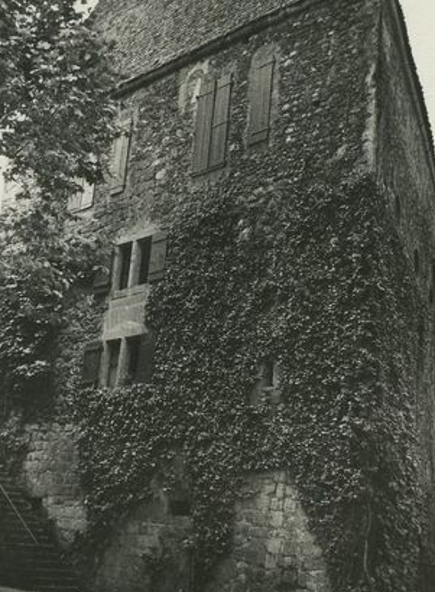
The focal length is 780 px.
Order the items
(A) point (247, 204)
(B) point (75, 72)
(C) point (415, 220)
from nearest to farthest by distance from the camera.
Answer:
(B) point (75, 72)
(A) point (247, 204)
(C) point (415, 220)

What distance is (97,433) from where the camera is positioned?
45.6 ft

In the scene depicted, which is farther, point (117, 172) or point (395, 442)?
point (117, 172)

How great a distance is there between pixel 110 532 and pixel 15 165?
20.0 feet

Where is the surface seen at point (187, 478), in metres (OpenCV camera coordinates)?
(-0.46, 2.79, 12.20)

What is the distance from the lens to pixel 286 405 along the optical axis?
11.3m

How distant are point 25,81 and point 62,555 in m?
7.88

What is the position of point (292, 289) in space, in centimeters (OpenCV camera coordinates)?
(114, -10, 1181)

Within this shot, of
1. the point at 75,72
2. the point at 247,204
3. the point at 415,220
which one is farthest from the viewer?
the point at 415,220

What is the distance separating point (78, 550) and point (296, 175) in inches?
283

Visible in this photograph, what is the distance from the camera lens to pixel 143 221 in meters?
14.9

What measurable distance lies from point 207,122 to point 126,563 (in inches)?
304

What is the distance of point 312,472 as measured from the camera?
10.7m

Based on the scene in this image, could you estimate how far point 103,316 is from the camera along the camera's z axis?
14.9 m

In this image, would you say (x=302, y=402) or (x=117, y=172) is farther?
(x=117, y=172)

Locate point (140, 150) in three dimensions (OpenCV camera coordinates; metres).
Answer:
(-1.54, -2.93, 15.66)

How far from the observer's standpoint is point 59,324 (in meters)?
15.6

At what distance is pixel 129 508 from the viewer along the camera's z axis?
42.3 feet

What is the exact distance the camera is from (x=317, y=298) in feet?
37.7

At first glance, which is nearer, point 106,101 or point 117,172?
point 106,101

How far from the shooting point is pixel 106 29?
61.0 ft

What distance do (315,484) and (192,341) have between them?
3.38m

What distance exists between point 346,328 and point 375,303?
0.56 m
